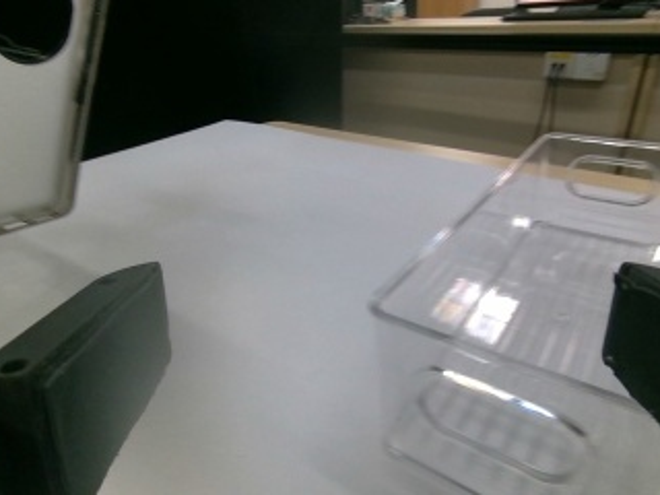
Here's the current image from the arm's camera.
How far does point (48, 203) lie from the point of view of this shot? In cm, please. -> 31.0 centimeters.
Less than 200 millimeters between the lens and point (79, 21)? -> Nope.
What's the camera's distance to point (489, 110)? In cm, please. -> 152.5 centimeters.
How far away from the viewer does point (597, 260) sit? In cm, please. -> 30.3 centimeters.
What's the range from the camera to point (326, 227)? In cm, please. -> 37.7 centimeters.
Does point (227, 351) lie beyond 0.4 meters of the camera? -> Nope.
